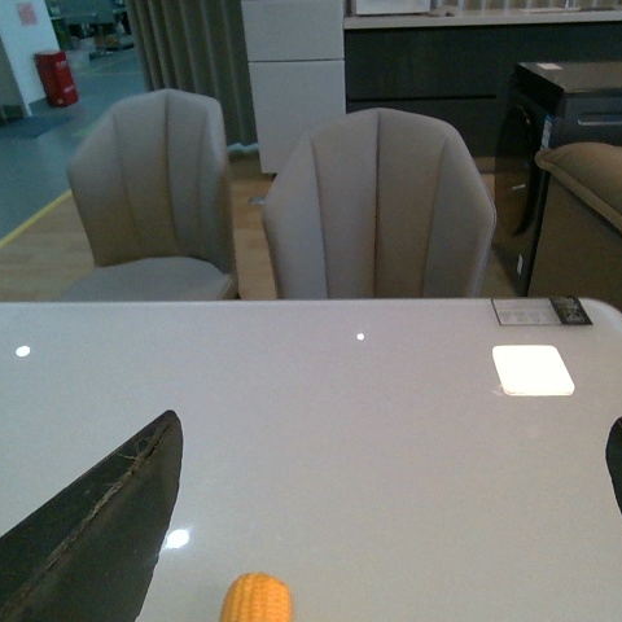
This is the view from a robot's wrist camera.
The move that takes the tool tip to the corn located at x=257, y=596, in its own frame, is 7.1 cm left, 26.3 cm down and 12.6 cm forward.
